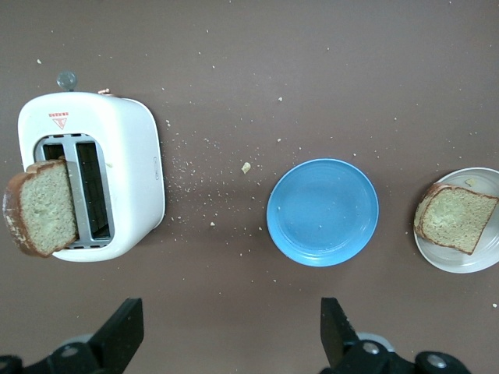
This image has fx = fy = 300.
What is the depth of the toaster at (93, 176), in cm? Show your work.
Physical size ≈ 21.4 cm
Opposite edges: (82, 92), (105, 259)
Size in pixels = √((105 - 82)² + (259 - 92)²) = 169 px
Distance from the camera = focal length × physical size / size in pixels = 300 × 21.4 / 169 = 38.0 cm
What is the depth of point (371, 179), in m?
0.542
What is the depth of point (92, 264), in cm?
57.6
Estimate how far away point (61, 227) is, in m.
0.373
